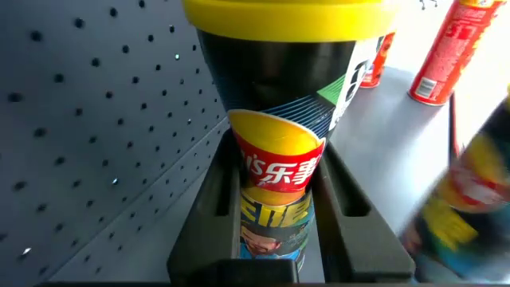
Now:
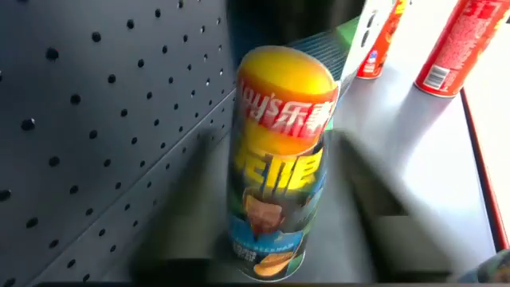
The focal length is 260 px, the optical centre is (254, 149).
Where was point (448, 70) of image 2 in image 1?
[435, 82]
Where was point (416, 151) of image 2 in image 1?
[399, 150]
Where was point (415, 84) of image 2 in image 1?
[408, 93]
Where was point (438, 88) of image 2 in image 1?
[428, 97]
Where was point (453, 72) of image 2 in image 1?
[439, 84]
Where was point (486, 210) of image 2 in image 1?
hidden
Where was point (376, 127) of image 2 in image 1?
[367, 130]
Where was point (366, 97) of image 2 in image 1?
[363, 104]
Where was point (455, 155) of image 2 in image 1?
[432, 155]
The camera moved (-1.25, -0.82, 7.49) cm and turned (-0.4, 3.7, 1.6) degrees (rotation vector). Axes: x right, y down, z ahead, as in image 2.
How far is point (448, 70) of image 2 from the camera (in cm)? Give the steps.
In image 1: (435, 82)
Lens distortion: small
Without the rotation = (435, 82) rotated by (0.4, -3.7, -1.6) degrees = (410, 78)
Parallax in x = 410 - 448 = -38 px
Pixels from centre = 410 - 254 = 156 px
Depth = (focal length · move right - pixels from centre · move ahead) / parallax = (260 · (-1.25) - 156 · 7.49) / (-38) = (-325 - 1168.44) / (-38) = -1493.44 / (-38) = 39.3 cm
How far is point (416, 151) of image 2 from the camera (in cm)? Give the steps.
In image 1: (399, 150)
Lens distortion: small
Without the rotation = (399, 150) rotated by (0.4, -3.7, -1.6) degrees = (378, 144)
Parallax in x = 378 - 416 = -38 px
Pixels from centre = 378 - 254 = 124 px
Depth = (focal length · move right - pixels from centre · move ahead) / parallax = (260 · (-1.25) - 124 · 7.49) / (-38) = (-325 - 928.76) / (-38) = -1253.76 / (-38) = 33.0 cm
